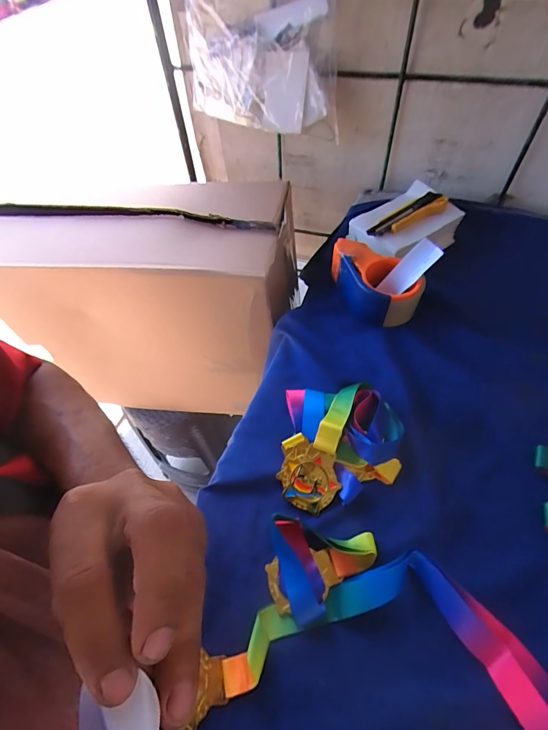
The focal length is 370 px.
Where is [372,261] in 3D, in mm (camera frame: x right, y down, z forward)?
(139, -146, 522)

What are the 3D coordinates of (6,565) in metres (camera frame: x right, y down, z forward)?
(-0.156, 0.117, 0.215)

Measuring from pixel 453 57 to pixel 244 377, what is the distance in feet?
2.014

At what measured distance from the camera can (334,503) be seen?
1.272 feet

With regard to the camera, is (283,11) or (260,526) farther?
(283,11)

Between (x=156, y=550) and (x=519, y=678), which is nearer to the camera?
(x=156, y=550)

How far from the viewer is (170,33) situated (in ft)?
2.152

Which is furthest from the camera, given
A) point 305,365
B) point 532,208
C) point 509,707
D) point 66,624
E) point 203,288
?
point 532,208

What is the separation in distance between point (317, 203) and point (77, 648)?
2.770ft

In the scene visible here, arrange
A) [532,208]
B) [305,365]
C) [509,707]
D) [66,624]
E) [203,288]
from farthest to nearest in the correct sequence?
[532,208] > [203,288] > [305,365] > [509,707] > [66,624]

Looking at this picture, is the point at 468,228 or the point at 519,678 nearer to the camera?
the point at 519,678

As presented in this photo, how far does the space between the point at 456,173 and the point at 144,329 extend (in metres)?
0.623

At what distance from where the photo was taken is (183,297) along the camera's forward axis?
0.580 m

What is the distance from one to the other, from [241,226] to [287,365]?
0.254m

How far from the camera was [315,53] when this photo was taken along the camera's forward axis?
0.567m

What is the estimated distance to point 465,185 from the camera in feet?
2.202

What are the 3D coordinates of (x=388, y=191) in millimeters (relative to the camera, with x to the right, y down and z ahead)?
(217, -329, 697)

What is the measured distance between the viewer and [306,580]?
340mm

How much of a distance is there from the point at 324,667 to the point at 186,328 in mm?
500

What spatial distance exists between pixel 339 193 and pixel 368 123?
0.500ft

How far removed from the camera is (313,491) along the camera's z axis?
39.2 centimetres

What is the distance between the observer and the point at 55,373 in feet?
1.178

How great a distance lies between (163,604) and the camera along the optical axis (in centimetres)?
13.5
